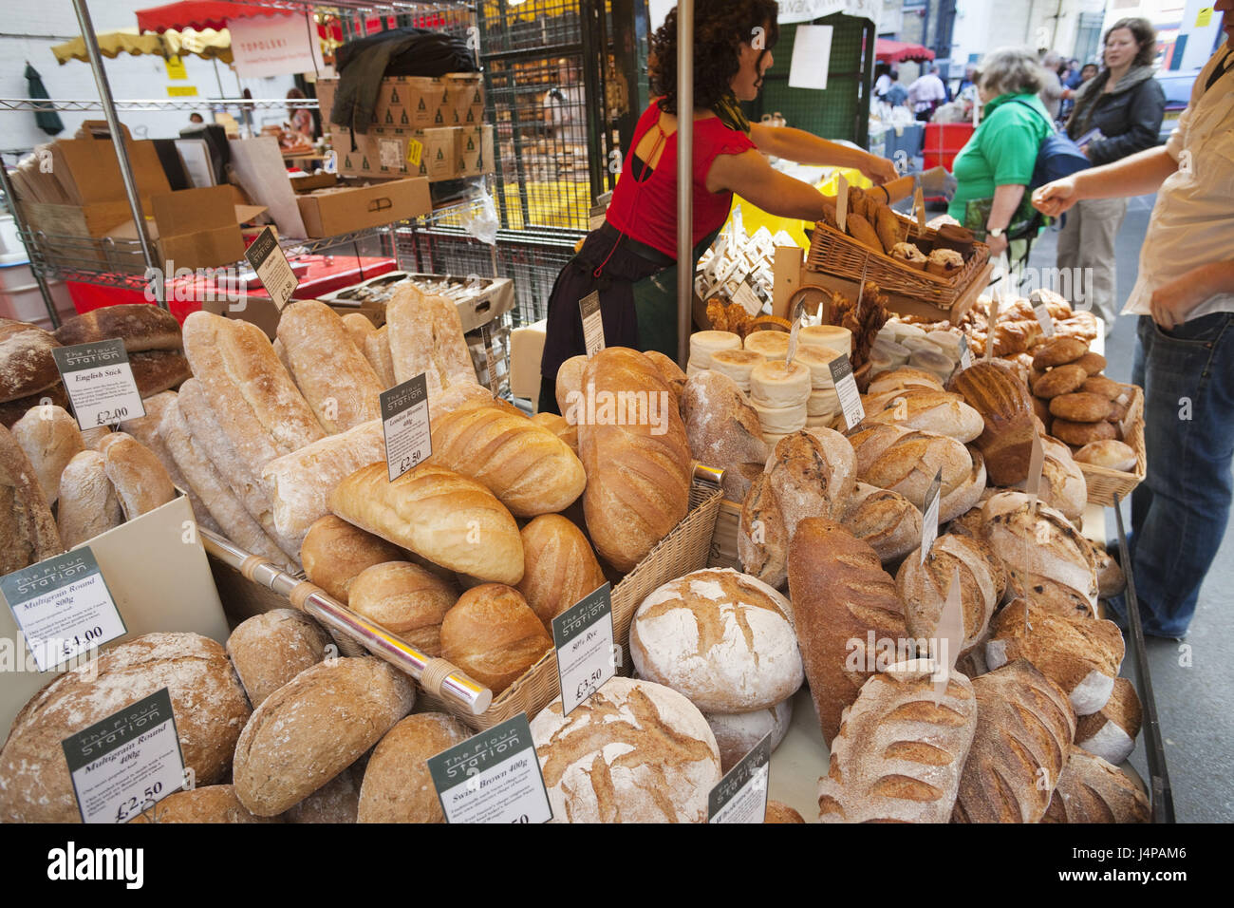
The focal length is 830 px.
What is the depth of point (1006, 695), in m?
0.89
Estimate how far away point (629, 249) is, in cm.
206.6
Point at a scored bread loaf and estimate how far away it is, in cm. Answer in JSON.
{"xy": [436, 518], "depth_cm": 95.0}
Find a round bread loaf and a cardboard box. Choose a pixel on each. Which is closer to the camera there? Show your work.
Round bread loaf: pixel (627, 756), depth: about 84.7 cm
Cardboard box: pixel (363, 205), depth: about 238.8 cm
Depths: 84.7 < 238.8
Answer: round bread loaf
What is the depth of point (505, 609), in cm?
94.5
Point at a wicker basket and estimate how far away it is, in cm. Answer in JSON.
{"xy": [1115, 477], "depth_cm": 156.8}
